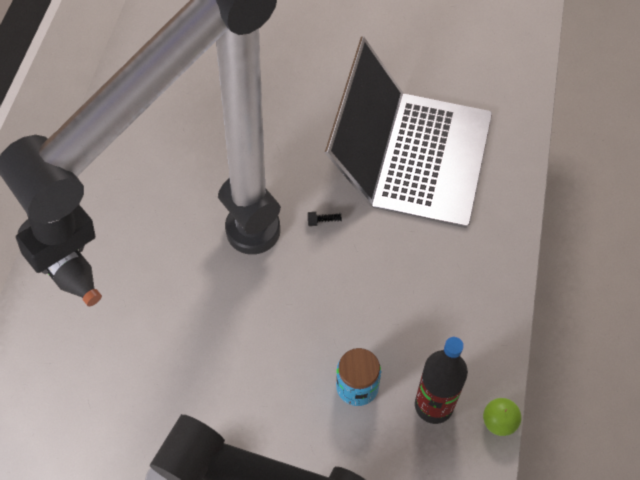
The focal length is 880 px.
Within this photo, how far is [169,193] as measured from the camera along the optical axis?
6.299 feet

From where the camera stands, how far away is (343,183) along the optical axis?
1930 millimetres

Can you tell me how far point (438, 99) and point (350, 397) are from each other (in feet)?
2.533

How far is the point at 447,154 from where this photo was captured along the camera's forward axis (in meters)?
1.951

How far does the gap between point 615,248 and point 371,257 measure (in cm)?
121.0

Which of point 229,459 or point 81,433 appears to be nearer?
point 229,459

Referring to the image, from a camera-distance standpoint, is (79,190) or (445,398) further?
(445,398)

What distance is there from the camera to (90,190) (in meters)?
1.925

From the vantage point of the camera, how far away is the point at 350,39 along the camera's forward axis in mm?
2132

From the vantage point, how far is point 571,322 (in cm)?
261.3

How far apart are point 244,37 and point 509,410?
2.710 feet

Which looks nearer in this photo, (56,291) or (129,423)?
(129,423)

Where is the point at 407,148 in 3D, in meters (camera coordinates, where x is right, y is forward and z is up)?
(0.196, 1.959, 0.205)

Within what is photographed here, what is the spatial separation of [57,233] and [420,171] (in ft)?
2.819

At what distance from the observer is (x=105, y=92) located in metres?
1.252

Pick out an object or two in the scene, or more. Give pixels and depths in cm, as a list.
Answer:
- bottle (441, 383): 149.3 cm
- laptop (407, 146): 196.1 cm

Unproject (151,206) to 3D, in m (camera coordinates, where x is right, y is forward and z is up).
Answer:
(-0.367, 1.904, 0.073)

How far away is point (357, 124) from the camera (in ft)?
6.094
